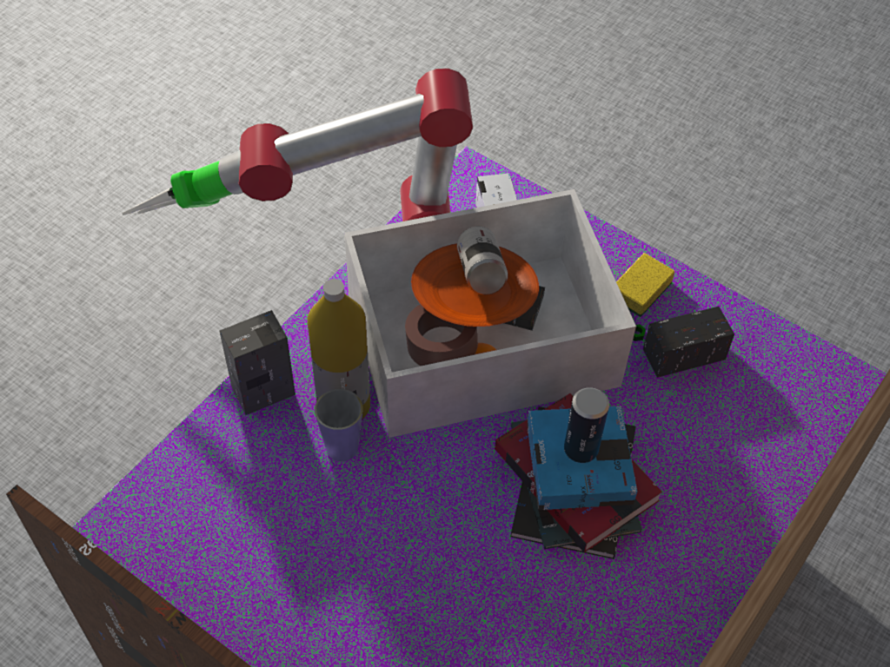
Is the box @ (258, 361) less than 1 meter away from where the picture was taken? No
which one is more distant the spot at (585, 495) or the spot at (127, 221)
Tell me briefly. the spot at (127, 221)
What is the depth value of the plate @ (461, 301)? In meters, please. Tell me briefly. 1.99 meters or so.
distance from camera to the cup @ (340, 415)? In meters, please. Tell me briefly. Close to 1.94 meters.
What is the depth value of the spot at (723, 269)? In meters, please. Answer in a sentence. I'd estimate 3.10 meters.
Between the spot at (67, 163) and the spot at (567, 282), how far is it? In meters, please. Answer in a sentence. They're about 1.69 meters apart.
I'm trying to tell which is farther from the camera, the spot at (545, 395) or the spot at (67, 163). Tell me briefly. the spot at (67, 163)
